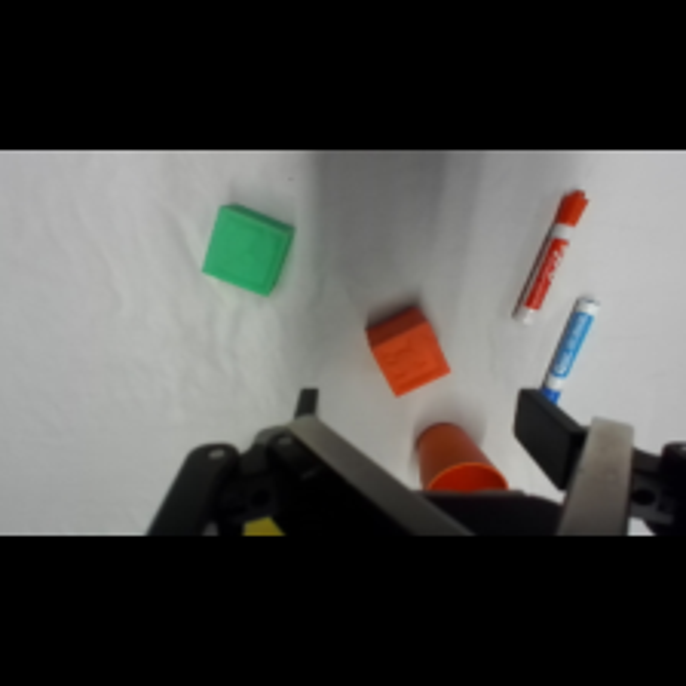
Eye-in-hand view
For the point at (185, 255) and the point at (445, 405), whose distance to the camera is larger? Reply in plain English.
Between the point at (185, 255) and the point at (445, 405), the one lying at greater depth is the point at (445, 405).
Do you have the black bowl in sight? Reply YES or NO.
NO.
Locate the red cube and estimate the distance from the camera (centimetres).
(405, 347), 33.4 cm
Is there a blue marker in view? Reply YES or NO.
YES.
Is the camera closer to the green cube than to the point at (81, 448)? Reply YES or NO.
YES.
